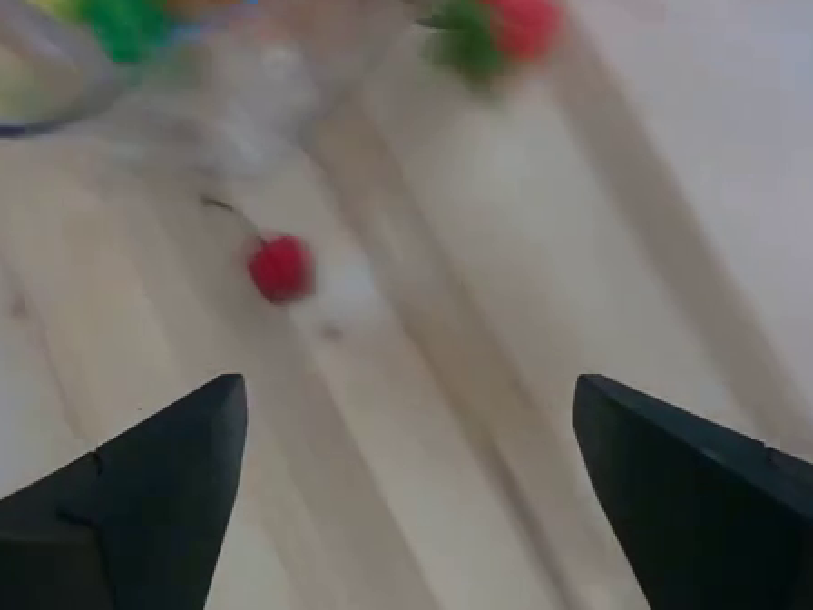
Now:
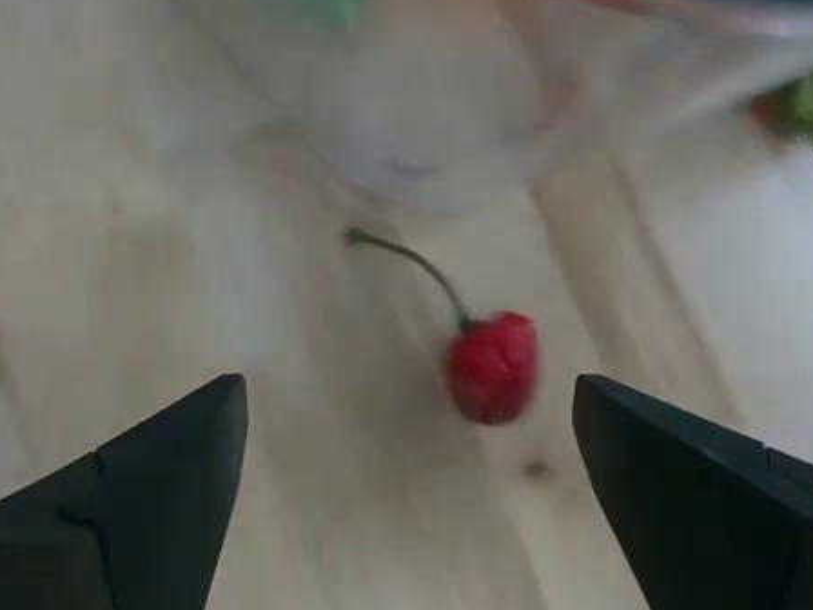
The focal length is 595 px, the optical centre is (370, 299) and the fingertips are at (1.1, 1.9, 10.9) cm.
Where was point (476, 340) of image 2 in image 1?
[267, 254]
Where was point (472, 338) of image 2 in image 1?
[265, 253]
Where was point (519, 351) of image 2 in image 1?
[296, 260]
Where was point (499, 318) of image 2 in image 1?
[280, 240]
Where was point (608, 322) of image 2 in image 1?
[373, 235]
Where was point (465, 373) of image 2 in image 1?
[261, 274]
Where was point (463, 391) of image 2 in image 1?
[264, 285]
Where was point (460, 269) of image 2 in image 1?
[270, 212]
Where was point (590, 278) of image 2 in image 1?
[359, 208]
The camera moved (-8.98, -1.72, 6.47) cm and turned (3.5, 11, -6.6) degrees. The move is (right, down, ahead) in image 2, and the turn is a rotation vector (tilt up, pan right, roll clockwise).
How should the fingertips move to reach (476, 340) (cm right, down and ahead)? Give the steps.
Same point in image 1: (267, 254)
Lens distortion: small
With the camera's turn undone = (267, 254) rotated by (-3.5, -11, 6.6) degrees = (149, 270)
Shift in x = 149 − 476 = -327 px
Pixels from centre = 149 − 370 = -221 px
Depth = (focal length × move right − pixels from centre × move ahead) / shift = (595 × (-8.98) − (-221) × 6.47) / (-327) = (-5343.1 − (-1429.87)) / (-327) = -3913.23 / (-327) = 12.0 cm
Right of the camera = (x − centre x) × depth / focal length = (476 − 370) × 12.0 / 595 = 2.1 cm
Down from the camera = (y − centre y) × depth / focal length = (340 − 299) × 12.0 / 595 = 0.8 cm
Offset = (right, down, depth) − fingertips = (2.1, 0.8, 12.0) − (1.1, 1.9, 10.9) = (1.0, -1.1, 1.1) cm
Would closing now pinch that exact spot? maybe
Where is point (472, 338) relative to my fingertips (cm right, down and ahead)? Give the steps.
Same point in image 1: (265, 253)
Lens distortion: small
With the camera's turn undone = (265, 253) rotated by (-3.5, -11, 6.6) degrees = (147, 269)
Shift in x = 147 − 472 = -325 px
Pixels from centre = 147 − 370 = -223 px
Depth = (focal length × move right − pixels from centre × move ahead) / shift = (595 × (-8.98) − (-223) × 6.47) / (-325) = (-5343.1 − (-1442.81)) / (-325) = -3900.29 / (-325) = 12.0 cm
Right of the camera = (x − centre x) × depth / focal length = (472 − 370) × 12.0 / 595 = 2.1 cm
Down from the camera = (y − centre y) × depth / focal length = (338 − 299) × 12.0 / 595 = 0.8 cm
Offset = (right, down, depth) − fingertips = (2.1, 0.8, 12.0) − (1.1, 1.9, 10.9) = (1.0, -1.1, 1.1) cm
Would closing now pinch that exact spot? maybe
